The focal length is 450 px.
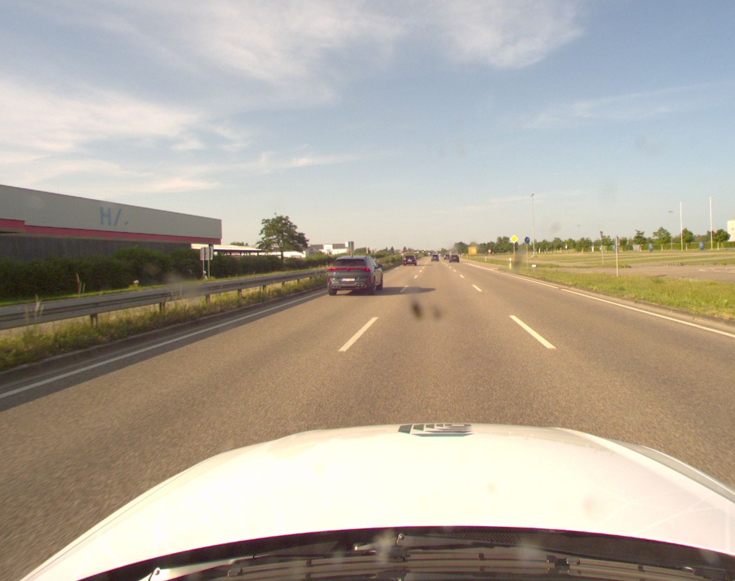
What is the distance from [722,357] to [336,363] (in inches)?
217

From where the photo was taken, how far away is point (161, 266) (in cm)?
4975

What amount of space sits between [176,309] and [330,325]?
11.0ft

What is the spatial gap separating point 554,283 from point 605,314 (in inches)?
461

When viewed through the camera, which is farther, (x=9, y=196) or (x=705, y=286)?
(x=9, y=196)

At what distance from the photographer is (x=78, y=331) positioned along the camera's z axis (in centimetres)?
836

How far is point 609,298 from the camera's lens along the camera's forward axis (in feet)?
45.9

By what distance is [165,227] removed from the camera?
67.3m

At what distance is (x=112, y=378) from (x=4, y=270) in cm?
3376

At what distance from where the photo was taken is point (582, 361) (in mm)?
5943

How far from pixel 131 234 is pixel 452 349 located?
62476 millimetres

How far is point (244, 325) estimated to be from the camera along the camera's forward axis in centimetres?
1073

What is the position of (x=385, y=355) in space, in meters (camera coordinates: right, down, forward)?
(0.32, 0.96, 6.91)

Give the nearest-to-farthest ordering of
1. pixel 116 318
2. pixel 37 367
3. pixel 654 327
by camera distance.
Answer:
1. pixel 37 367
2. pixel 654 327
3. pixel 116 318

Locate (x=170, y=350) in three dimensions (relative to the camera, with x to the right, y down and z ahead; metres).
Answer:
(-3.20, 0.96, 8.11)

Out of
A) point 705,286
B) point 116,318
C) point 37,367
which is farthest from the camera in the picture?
point 705,286

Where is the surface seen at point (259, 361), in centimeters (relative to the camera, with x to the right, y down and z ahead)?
(-149, 100, 684)

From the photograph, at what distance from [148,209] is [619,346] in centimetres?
6675

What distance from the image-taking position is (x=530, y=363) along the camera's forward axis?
20.3ft

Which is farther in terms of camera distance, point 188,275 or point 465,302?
point 188,275

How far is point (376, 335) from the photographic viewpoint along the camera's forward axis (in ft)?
28.9

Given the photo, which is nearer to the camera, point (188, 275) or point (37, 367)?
point (37, 367)

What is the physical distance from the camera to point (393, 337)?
847cm
